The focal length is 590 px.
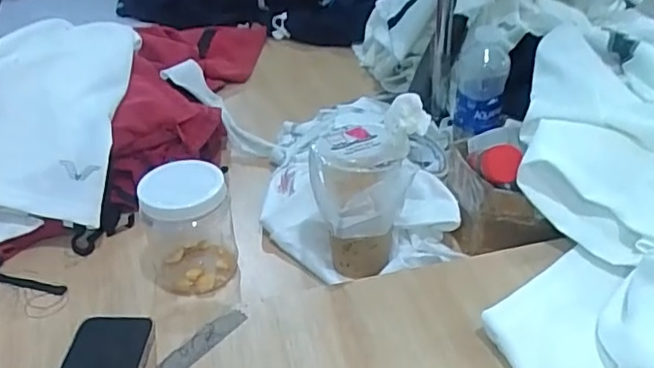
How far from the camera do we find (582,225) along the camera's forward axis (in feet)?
2.025

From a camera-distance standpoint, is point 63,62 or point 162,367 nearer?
point 162,367

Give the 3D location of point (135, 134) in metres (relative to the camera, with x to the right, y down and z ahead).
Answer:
(-0.250, -0.065, 0.757)

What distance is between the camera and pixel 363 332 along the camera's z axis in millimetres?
547

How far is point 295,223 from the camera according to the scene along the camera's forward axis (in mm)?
703

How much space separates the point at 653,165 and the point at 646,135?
0.044 m

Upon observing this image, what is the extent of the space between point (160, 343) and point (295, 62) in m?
0.831

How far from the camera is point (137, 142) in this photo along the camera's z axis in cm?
76.1

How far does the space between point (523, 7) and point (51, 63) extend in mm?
660

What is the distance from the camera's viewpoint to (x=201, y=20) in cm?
123.0

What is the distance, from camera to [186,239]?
705mm

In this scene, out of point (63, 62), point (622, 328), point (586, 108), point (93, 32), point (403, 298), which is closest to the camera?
point (622, 328)

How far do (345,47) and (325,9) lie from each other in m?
0.094

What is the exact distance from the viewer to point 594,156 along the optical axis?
0.621 m

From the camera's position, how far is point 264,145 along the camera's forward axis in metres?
0.883

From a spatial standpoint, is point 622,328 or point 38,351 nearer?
point 622,328

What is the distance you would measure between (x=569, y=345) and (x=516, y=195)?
6.93 inches

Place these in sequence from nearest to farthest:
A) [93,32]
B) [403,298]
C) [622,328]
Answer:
[622,328]
[403,298]
[93,32]

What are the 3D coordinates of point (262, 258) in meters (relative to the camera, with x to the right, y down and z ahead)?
(-0.078, 0.090, 0.707)

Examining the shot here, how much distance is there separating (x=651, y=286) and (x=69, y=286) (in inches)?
23.25

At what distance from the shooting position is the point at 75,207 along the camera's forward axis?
677 mm

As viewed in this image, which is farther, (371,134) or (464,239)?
(464,239)

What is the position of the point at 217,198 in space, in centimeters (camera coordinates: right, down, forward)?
(-11.5, 1.6, 61.2)
